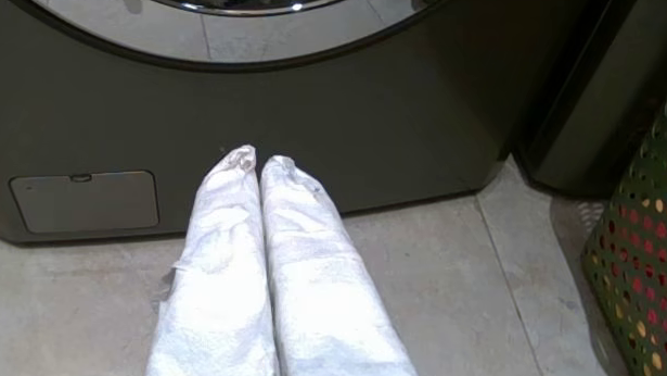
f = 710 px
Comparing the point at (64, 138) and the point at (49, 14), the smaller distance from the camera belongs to the point at (49, 14).
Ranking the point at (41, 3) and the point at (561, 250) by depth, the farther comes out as the point at (561, 250).
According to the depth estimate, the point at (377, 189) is 89 cm from the camera.
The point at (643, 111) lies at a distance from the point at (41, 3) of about 67 cm.
